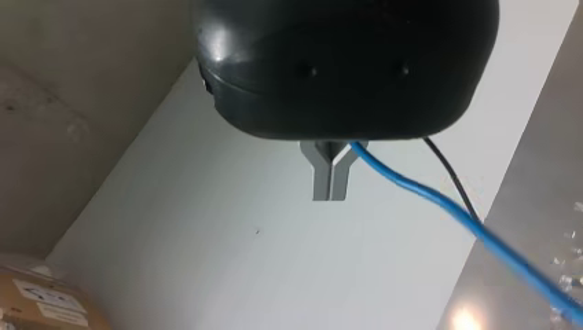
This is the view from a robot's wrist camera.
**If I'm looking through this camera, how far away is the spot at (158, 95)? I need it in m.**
Roughly 2.246 metres from the viewpoint.

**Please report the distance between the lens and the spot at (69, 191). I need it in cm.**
The spot at (69, 191) sits about 200.9 centimetres away.

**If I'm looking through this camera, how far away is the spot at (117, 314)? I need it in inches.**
About 58.9 inches.

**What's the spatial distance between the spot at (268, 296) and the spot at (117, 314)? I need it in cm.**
It's about 66.0 centimetres.

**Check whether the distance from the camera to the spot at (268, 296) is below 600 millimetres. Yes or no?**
no

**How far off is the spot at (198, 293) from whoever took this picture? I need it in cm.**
The depth is 134.2 centimetres.

